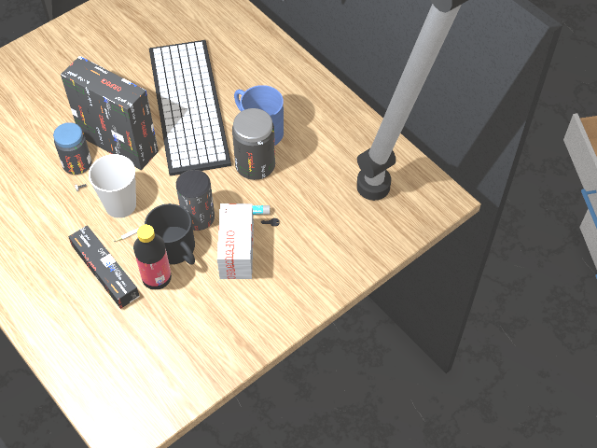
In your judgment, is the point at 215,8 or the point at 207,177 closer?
the point at 207,177

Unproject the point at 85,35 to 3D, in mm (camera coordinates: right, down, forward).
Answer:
(-490, -432, 2178)

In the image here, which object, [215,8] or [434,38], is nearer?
[434,38]

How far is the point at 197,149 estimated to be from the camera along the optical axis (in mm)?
1980

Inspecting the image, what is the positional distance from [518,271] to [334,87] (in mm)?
1070

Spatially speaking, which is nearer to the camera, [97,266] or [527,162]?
[97,266]

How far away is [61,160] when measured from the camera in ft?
6.332

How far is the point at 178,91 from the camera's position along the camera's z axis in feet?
6.775

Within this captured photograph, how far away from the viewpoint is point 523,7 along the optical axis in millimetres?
1586

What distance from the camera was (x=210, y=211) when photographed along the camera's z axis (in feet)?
6.081

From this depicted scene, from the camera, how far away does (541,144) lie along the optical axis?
3.138m

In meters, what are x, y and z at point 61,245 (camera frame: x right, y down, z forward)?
(-0.468, 0.043, 1.867)

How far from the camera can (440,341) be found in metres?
2.591

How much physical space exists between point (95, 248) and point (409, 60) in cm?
71.0

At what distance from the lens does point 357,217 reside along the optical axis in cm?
190.5

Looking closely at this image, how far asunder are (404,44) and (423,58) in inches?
17.27

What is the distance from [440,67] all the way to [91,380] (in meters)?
0.896
